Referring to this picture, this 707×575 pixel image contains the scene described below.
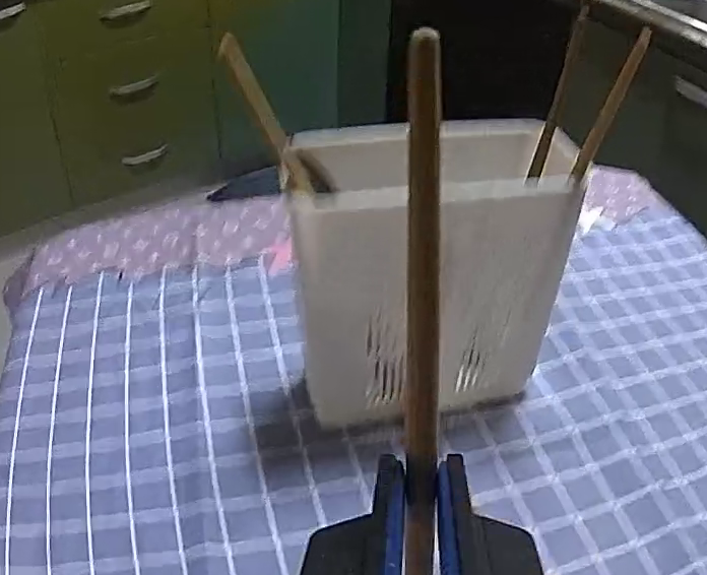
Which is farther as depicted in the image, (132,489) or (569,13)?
(569,13)

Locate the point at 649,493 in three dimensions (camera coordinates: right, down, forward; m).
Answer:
(0.171, 0.120, 0.321)

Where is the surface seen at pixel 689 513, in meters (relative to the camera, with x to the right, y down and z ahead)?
(0.194, 0.131, 0.309)

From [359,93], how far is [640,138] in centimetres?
102.9

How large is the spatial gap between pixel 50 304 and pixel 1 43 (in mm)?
1269

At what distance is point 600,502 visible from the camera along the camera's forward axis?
0.320 meters

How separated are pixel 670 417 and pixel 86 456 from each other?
0.372 meters

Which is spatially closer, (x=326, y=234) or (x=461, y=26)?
(x=326, y=234)

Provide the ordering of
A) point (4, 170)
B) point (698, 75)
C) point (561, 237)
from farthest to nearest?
point (4, 170) → point (698, 75) → point (561, 237)

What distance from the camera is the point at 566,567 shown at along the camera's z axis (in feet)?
0.950

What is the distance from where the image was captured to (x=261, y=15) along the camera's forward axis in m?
1.655

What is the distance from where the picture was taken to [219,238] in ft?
1.685

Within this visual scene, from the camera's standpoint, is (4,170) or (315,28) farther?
(315,28)

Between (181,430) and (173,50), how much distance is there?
1.488 metres

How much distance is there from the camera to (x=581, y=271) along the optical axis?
48.2 centimetres

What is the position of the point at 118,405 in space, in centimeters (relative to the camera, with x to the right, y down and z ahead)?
(-15.3, 7.4, 37.8)

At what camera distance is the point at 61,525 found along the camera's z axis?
310 mm

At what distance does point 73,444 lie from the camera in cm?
35.4

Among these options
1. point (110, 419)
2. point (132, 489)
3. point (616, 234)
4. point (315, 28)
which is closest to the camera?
point (132, 489)

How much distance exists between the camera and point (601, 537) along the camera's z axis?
30.2cm

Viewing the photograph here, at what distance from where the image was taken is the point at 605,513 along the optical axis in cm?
31.4

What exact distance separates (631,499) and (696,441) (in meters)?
0.071

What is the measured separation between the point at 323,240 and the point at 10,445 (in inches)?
10.00
